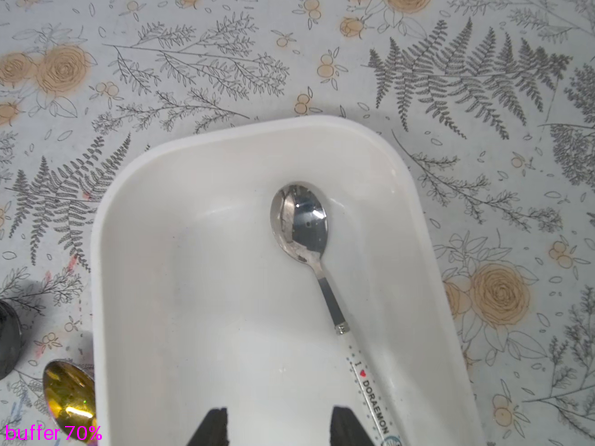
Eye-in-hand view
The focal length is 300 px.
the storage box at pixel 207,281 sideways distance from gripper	left 5.0 centimetres
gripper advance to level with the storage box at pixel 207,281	11.2 centimetres
